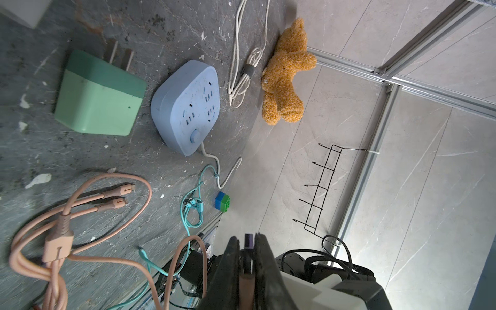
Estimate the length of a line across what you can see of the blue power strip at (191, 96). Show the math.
Actual size: about 10.3 cm
Edges: (164, 142), (210, 65)
Apparent size = sqrt((210 - 164)^2 + (142 - 65)^2) = 90 px
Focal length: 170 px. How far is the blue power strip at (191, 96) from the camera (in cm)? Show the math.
Depth = focal length * actual size / apparent size = 170 * 10.3 / 90 = 19.5 cm
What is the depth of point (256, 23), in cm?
37.2
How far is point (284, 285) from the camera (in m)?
0.065
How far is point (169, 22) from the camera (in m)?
0.170
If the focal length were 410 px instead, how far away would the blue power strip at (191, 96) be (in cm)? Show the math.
Depth = focal length * actual size / apparent size = 410 * 10.3 / 90 = 46.9 cm
